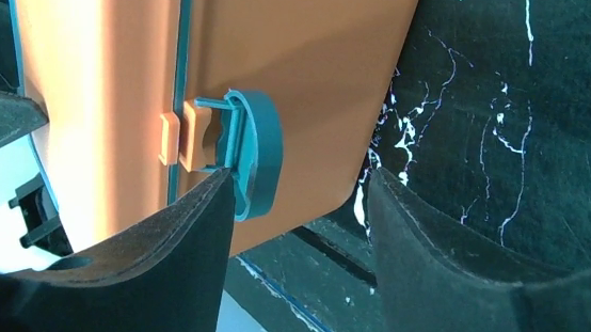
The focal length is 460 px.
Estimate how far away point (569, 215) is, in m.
0.190
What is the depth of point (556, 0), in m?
0.178
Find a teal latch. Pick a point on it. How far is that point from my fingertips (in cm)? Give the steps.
Where the fingertips would meet: at (300, 176), depth ≈ 14.9 cm
Teal latch: at (250, 143), depth ≈ 16.0 cm
Forward = object depth - fingertip depth = 16.0 - 14.9 = 1.1 cm
Right of the fingertips ≈ -1.7 cm
Down from the fingertips ≈ -1.0 cm
Total distance = sqrt(forward^2 + right^2 + down^2) = sqrt(1.1^2 + (-1.7)^2 + (-1.0)^2) = 2.3 cm
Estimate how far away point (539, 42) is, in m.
0.187
